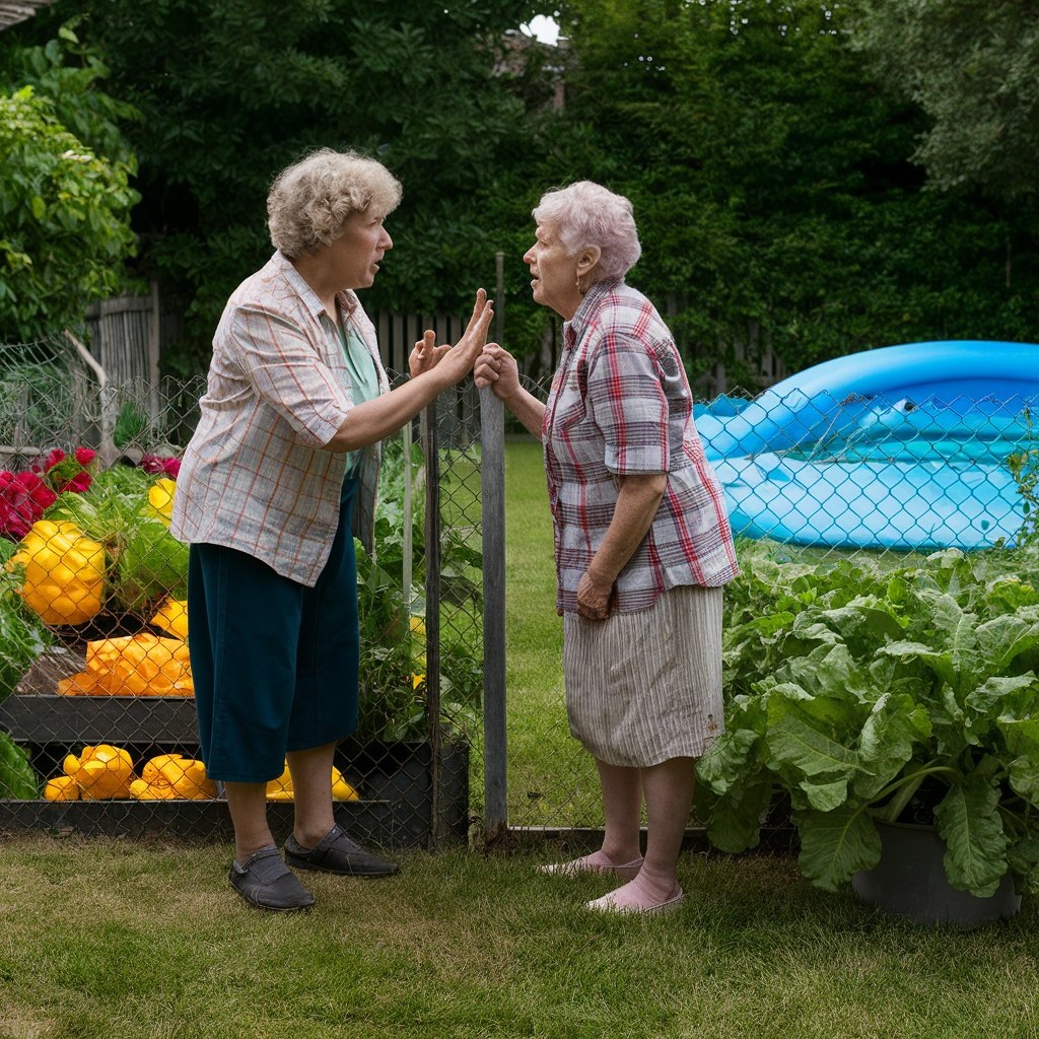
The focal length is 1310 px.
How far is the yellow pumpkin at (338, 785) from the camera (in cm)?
348.0
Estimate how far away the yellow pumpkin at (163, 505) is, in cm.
415.2
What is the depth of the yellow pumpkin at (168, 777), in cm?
351.6
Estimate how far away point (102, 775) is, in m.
3.52
